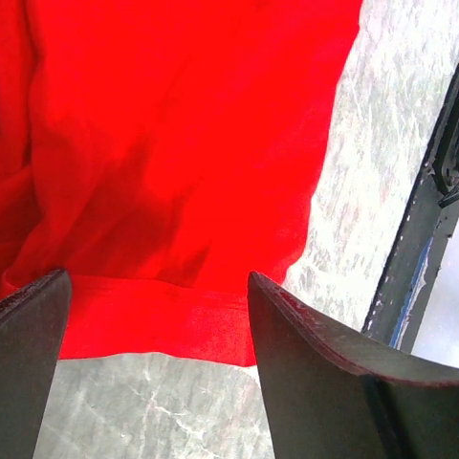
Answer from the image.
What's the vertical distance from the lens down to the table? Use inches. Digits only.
5.6
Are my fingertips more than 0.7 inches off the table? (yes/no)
Yes.
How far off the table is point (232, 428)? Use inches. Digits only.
0.0
